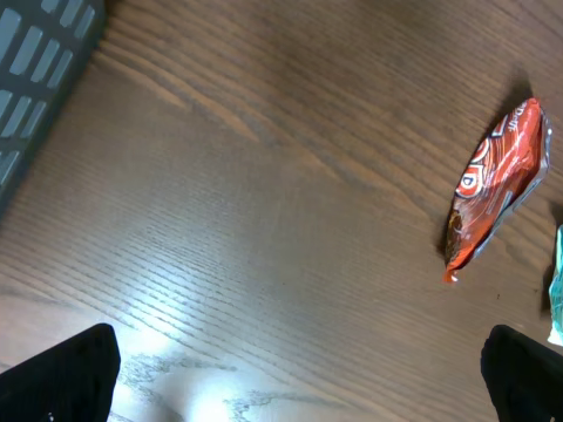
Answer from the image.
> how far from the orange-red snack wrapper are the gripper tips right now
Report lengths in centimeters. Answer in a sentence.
From the fingertips, the distance to the orange-red snack wrapper comes to 28.7 centimeters.
